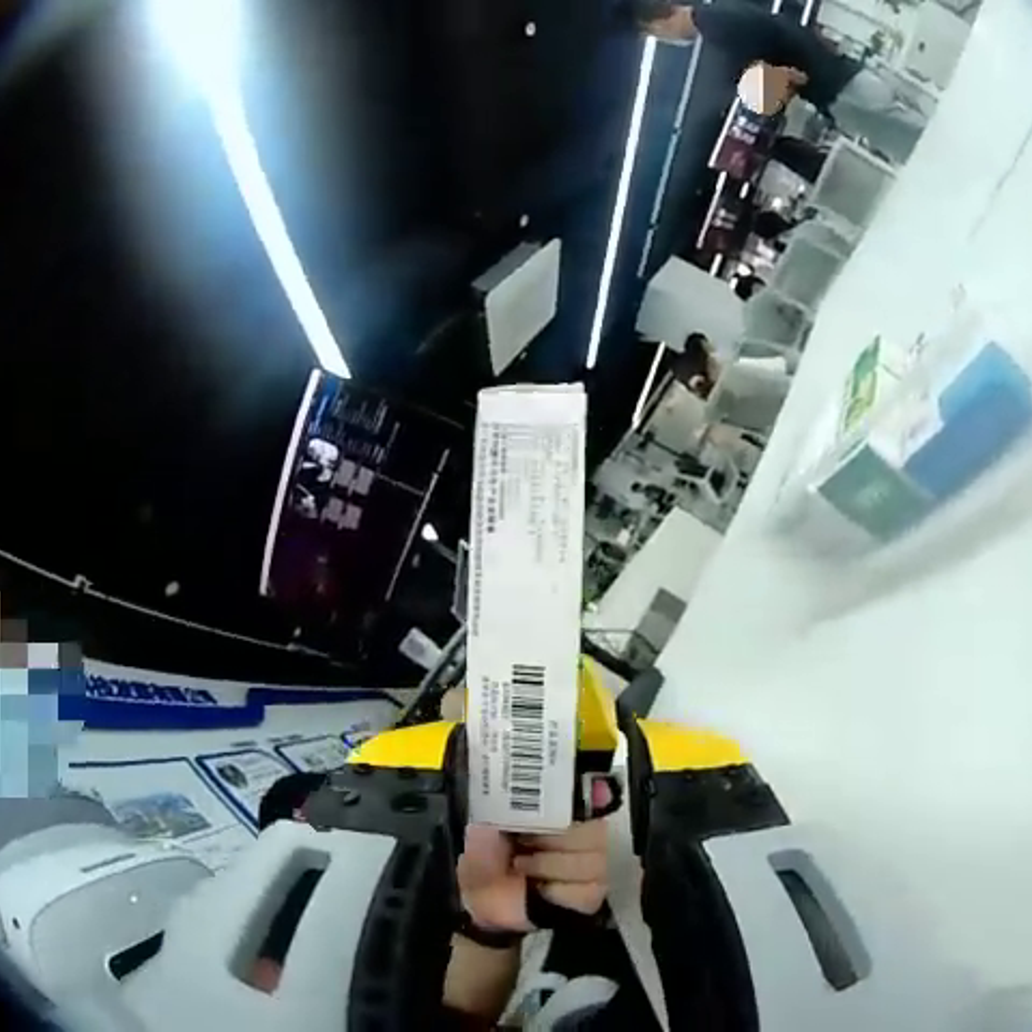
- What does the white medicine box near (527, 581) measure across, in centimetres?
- That'd be about 2.6cm.
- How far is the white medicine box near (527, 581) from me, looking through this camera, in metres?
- Estimated at 0.105m.
